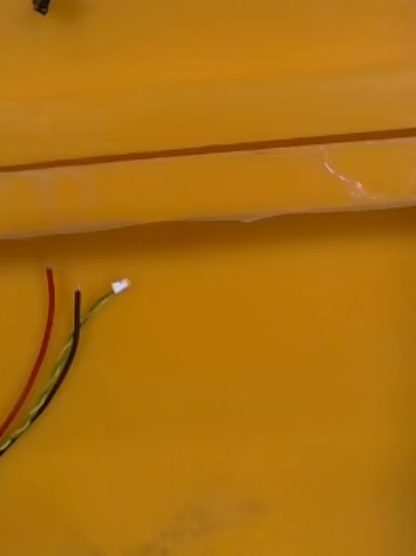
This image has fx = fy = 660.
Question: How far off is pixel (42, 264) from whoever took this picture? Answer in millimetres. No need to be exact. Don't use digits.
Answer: Two hundred twenty-eight millimetres

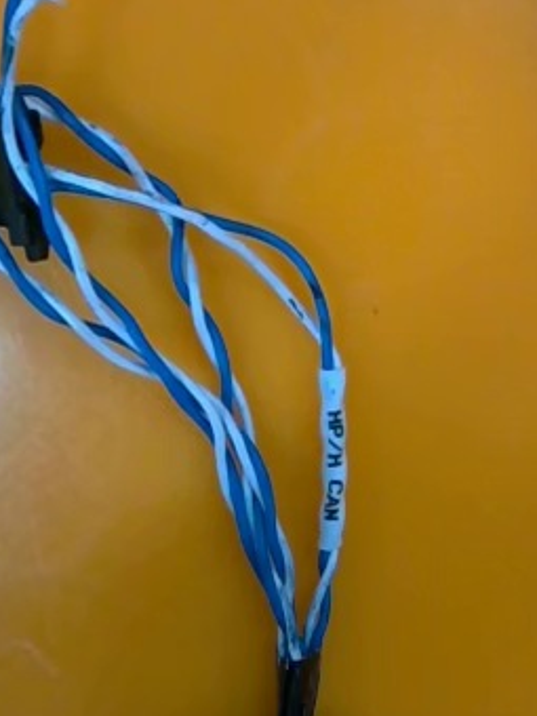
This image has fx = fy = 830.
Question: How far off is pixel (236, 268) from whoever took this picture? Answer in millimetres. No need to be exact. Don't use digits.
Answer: Eighty-nine millimetres

